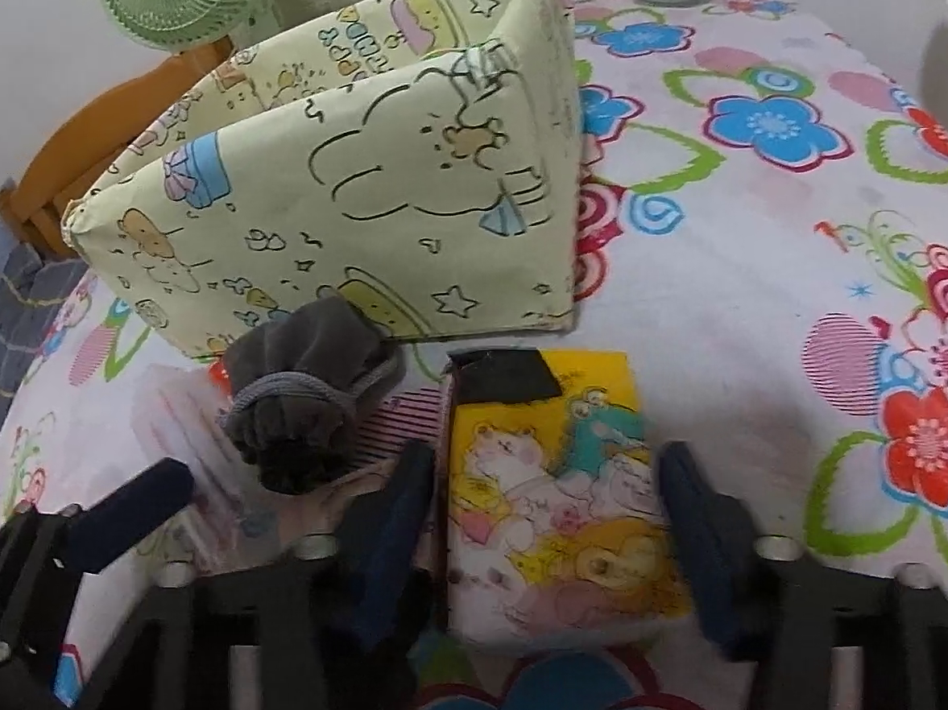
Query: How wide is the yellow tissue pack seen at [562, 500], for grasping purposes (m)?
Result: ~0.044 meters.
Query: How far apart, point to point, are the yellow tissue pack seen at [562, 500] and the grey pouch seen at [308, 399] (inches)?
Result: ~3.1 inches.
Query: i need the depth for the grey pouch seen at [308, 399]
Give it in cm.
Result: ~12.9 centimeters.
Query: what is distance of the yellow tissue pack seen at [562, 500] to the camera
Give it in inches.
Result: ~3.9 inches.
